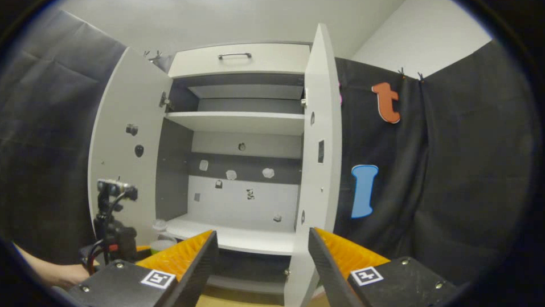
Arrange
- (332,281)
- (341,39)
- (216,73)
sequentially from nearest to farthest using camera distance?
1. (332,281)
2. (216,73)
3. (341,39)

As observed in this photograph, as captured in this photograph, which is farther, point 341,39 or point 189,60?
point 341,39

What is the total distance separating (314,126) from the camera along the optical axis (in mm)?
364

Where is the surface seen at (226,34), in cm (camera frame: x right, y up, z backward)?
(-47.6, 149.8, -156.9)

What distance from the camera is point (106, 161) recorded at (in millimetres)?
284

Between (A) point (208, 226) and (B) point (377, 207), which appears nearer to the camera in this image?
(A) point (208, 226)

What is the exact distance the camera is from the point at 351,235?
84.2 centimetres

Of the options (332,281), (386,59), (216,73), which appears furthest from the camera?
(386,59)

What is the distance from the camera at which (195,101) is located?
2.392 feet

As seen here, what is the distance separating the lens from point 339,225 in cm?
84.8

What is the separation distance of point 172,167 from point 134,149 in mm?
226

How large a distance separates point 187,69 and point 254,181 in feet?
1.823

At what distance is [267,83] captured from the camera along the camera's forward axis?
612mm

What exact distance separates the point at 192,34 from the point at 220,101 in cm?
155.3

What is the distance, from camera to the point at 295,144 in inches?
29.04

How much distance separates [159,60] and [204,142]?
79.3 centimetres

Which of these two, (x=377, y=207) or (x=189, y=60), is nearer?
(x=189, y=60)

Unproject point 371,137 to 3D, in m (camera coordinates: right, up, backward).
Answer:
(0.518, 0.094, -0.855)

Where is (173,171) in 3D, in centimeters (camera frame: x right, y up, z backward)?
(-37.1, -7.6, -61.0)

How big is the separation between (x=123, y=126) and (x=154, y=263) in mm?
424

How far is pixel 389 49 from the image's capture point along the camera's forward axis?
1182 mm

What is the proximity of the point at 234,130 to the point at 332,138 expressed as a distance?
534 mm

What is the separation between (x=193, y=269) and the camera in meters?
0.078
